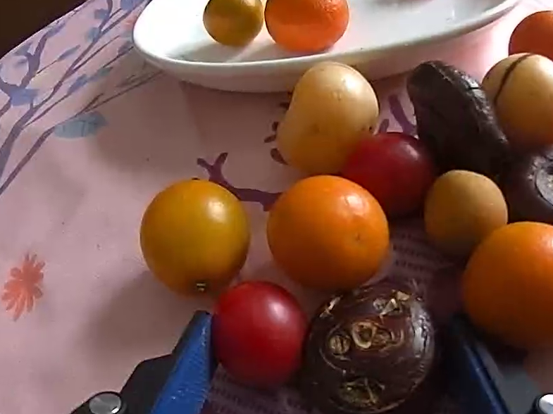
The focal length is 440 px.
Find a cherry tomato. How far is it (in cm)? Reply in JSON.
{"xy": [258, 326], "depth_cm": 10.9}
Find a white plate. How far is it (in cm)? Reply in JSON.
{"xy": [396, 20], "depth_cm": 23.6}
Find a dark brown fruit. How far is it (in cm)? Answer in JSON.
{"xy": [552, 186], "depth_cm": 12.8}
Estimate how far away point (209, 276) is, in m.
0.13
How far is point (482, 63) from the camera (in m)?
0.20
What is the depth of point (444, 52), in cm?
17.9
